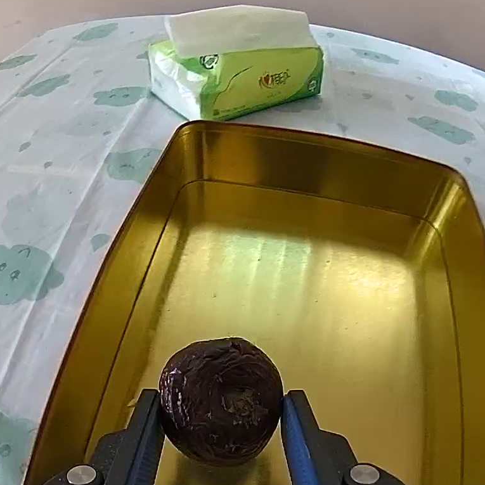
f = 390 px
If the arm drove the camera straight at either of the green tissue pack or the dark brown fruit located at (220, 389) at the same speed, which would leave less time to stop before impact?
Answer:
the dark brown fruit
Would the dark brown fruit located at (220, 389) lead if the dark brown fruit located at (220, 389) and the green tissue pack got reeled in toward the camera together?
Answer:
yes
